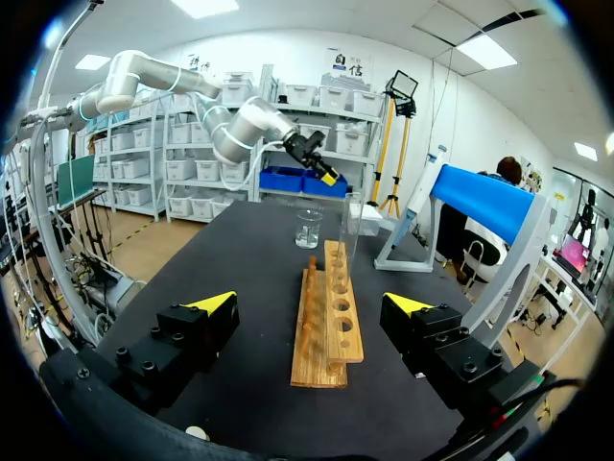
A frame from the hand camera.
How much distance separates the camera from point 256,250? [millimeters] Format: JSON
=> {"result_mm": 476}
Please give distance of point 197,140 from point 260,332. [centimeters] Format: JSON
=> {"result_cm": 219.5}
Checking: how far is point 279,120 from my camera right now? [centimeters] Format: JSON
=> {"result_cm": 54.4}
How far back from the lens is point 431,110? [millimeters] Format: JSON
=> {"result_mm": 2005}
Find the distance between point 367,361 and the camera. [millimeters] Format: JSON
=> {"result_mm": 228}
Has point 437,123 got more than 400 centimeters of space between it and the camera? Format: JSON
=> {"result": false}
